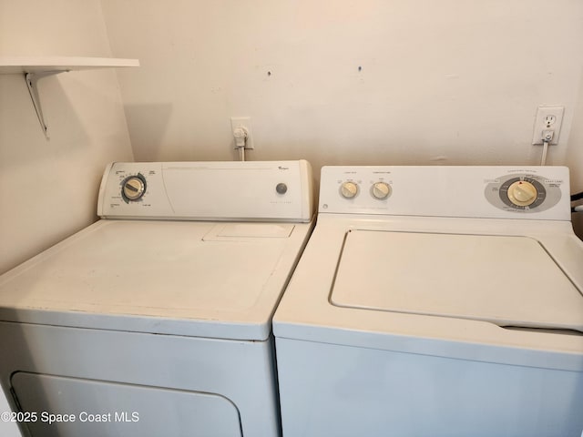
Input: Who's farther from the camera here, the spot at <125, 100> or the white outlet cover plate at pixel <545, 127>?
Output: The spot at <125, 100>.
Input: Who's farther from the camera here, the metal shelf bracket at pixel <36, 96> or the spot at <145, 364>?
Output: The metal shelf bracket at pixel <36, 96>.
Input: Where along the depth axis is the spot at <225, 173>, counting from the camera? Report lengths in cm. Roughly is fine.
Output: 154 cm.
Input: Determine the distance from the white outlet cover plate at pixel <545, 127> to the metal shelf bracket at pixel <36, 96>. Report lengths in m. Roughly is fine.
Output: 1.47 m.
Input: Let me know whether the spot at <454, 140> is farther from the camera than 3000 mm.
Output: No.
